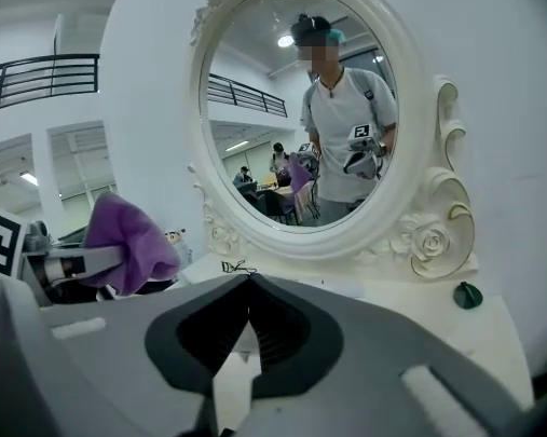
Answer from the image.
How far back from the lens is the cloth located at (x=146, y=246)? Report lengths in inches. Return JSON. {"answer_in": 6.4}
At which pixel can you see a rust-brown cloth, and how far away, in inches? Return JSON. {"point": null, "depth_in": null}
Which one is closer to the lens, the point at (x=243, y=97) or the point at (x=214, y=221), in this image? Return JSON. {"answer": "point at (x=214, y=221)"}
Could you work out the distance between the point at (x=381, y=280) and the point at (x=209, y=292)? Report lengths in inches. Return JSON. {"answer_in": 13.4}
